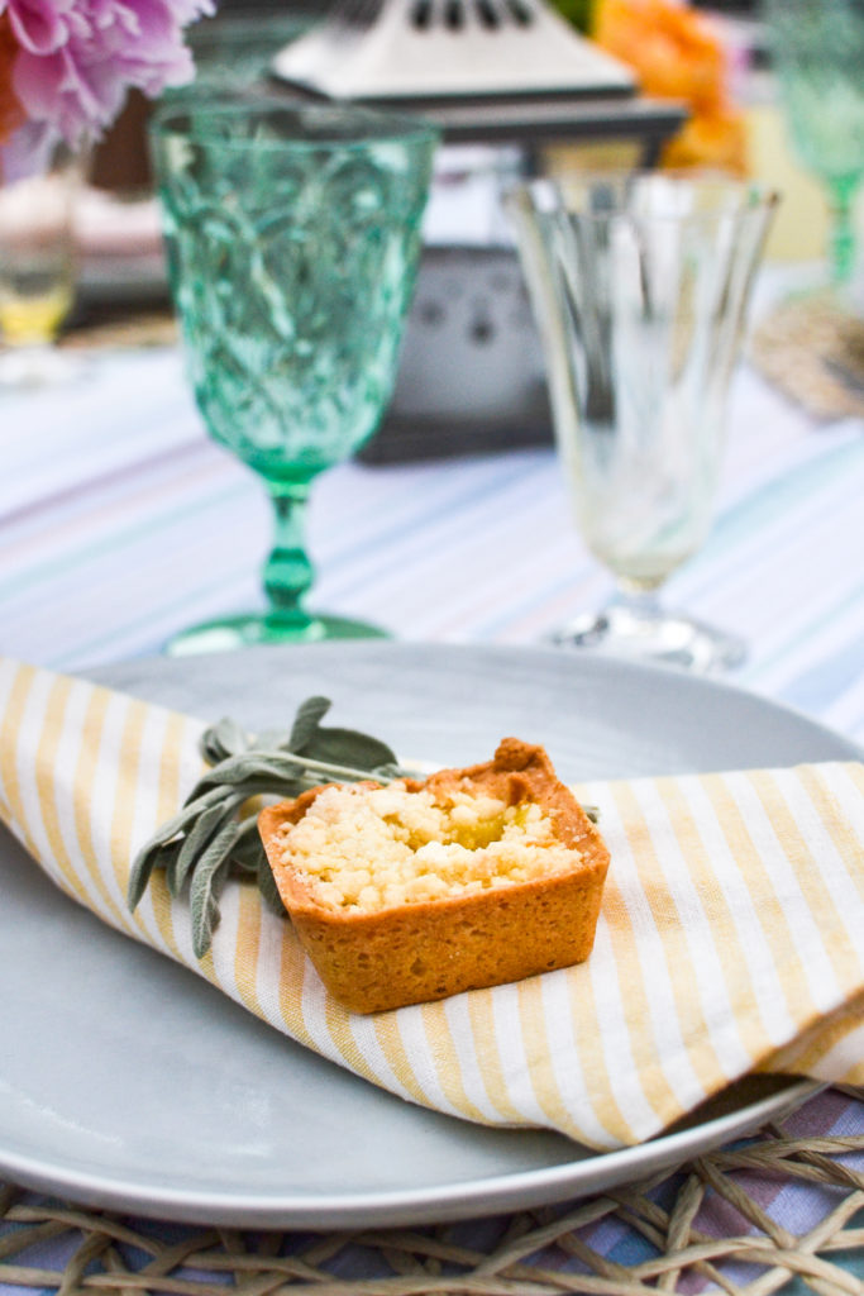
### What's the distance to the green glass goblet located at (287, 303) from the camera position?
25.7 in

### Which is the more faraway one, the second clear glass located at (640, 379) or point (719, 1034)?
the second clear glass located at (640, 379)

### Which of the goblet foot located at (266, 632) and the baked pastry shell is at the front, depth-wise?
the baked pastry shell

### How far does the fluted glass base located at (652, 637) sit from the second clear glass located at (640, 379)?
3.2 in

